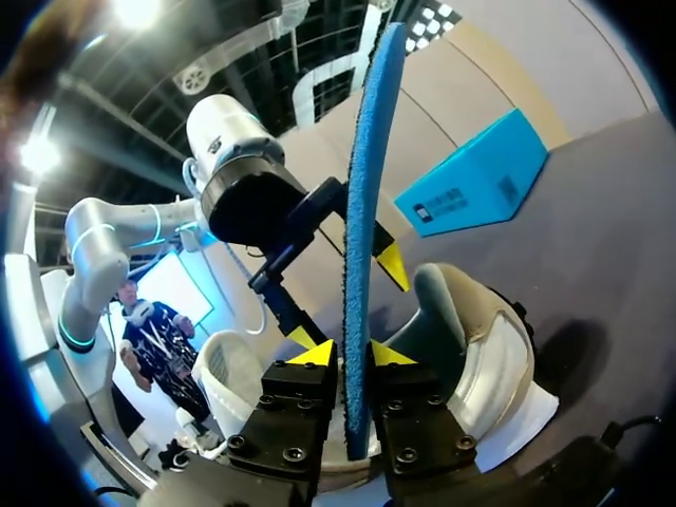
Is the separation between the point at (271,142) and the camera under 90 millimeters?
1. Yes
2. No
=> 2.
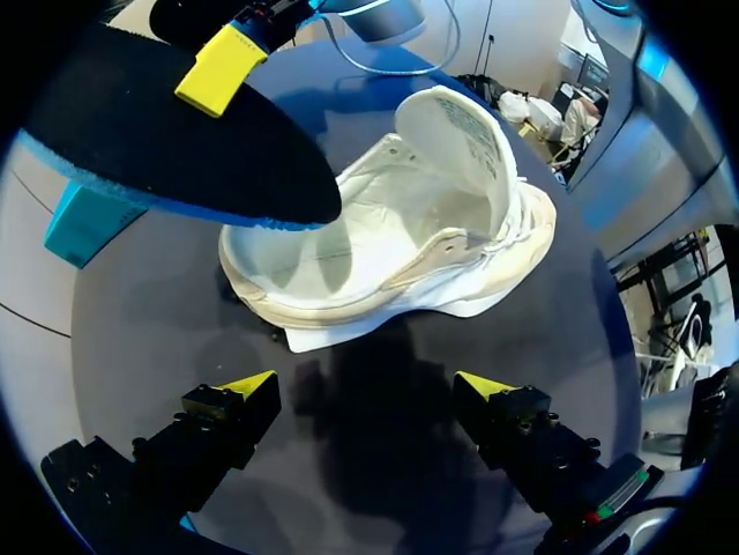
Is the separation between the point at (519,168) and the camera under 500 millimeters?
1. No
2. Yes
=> 2.
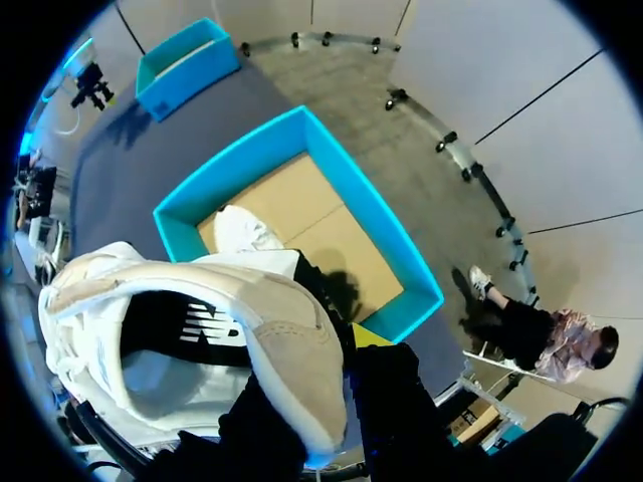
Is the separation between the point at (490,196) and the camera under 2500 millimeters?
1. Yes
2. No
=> 1.
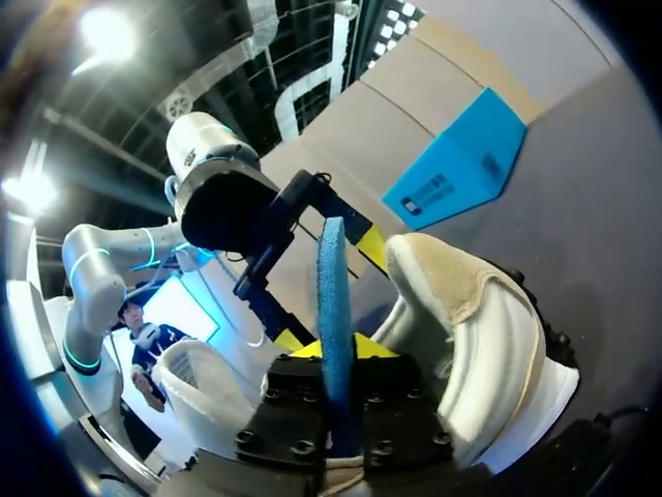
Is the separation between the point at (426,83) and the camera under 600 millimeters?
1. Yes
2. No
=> 2.
